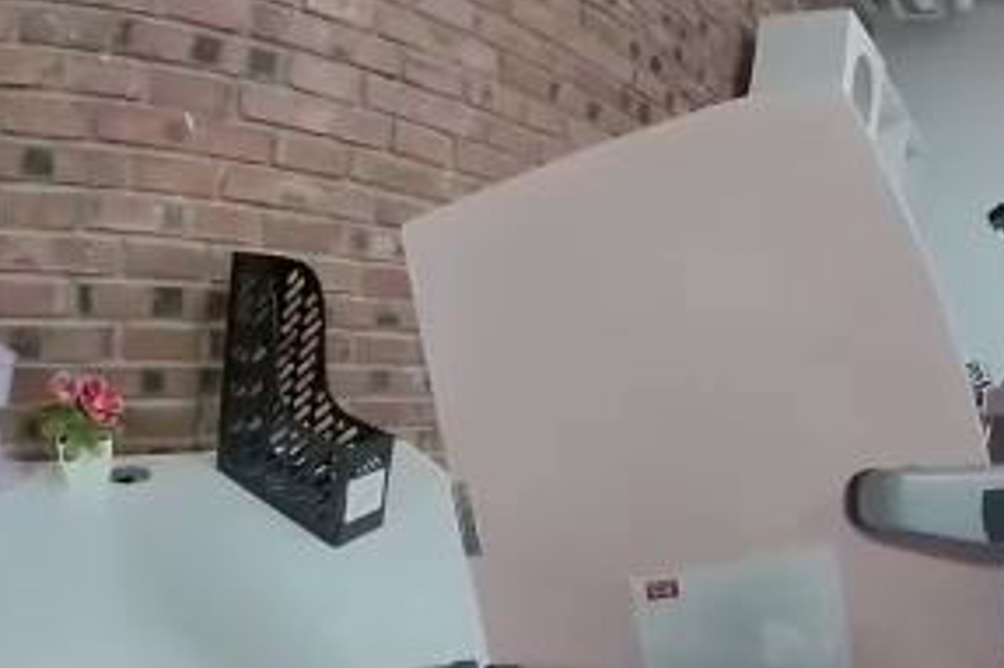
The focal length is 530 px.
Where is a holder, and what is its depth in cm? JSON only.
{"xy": [295, 449], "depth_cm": 62.2}
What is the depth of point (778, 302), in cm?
20.2
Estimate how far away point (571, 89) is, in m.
0.94
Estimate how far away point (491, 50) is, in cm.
81.5
